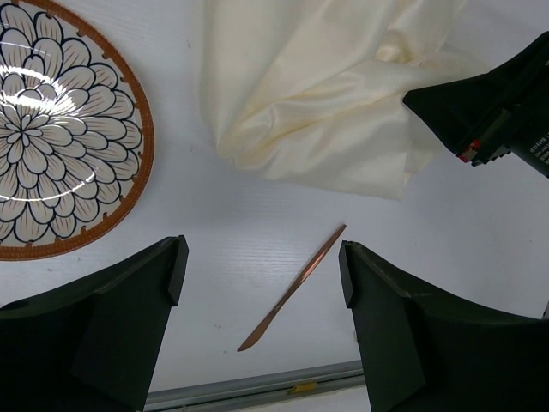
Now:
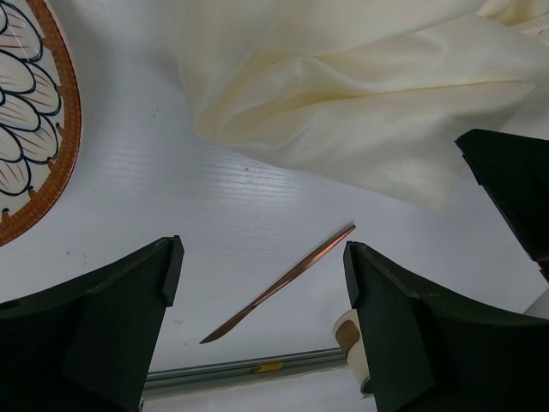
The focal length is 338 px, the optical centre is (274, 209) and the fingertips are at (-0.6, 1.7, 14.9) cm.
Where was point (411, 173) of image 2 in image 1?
[367, 173]
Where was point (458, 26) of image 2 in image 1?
[366, 66]
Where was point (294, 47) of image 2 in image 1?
[270, 97]
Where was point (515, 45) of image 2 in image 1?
[404, 71]
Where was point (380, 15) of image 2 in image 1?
[318, 68]
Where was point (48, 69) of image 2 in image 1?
[136, 121]
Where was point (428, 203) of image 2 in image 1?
[390, 194]
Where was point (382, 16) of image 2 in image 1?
[319, 69]
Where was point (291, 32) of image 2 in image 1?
[267, 89]
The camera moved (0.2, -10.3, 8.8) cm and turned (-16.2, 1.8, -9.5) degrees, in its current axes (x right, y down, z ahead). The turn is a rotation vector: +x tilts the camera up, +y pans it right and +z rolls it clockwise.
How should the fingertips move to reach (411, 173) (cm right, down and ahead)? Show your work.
Match in image 1: (367, 173)
Lens distortion: small
Corrected for the turn = (367, 173) rotated by (16.2, -1.8, 9.5) degrees = (375, 88)
Shift in y = 88 - 173 = -85 px
Pixels from centre = 88 - 209 = -121 px
Depth = (focal length * move down - pixels from centre * move ahead) / shift = (338 * (-10.3) - (-121) * 8.8) / (-85) = (-3481.4 - (-1064.8)) / (-85) = -2416.6 / (-85) = 28.4 cm
Right of the camera = (x - centre x) * depth / focal length = (411 - 274) * 28.4 / 338 = 11.5 cm
Down from the camera = (y - centre y) * depth / focal length = (173 - 209) * 28.4 / 338 = -3.0 cm
Offset = (right, down, depth) - fingertips = (11.5, -3.0, 28.4) - (-0.6, 1.7, 14.9) = (12.1, -4.7, 13.5) cm
Between the fingers? no
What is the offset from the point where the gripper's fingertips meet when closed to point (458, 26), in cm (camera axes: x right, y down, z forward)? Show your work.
Match in image 1: (366, 66)
Lens distortion: small
Corrected for the turn = (366, 66) rotated by (16.2, -1.8, 9.5) degrees = (405, -42)
Shift in y = -42 - 26 = -68 px
Pixels from centre = -42 - 209 = -251 px
Depth = (focal length * move down - pixels from centre * move ahead) / shift = (338 * (-10.3) - (-251) * 8.8) / (-68) = (-3481.4 - (-2208.8)) / (-68) = -1272.6 / (-68) = 18.7 cm
Right of the camera: about 10.3 cm
Down from the camera: about -10.3 cm
Offset = (right, down, depth) - fingertips = (10.3, -10.3, 18.7) - (-0.6, 1.7, 14.9) = (10.9, -12.0, 3.8) cm
Between the fingers? no
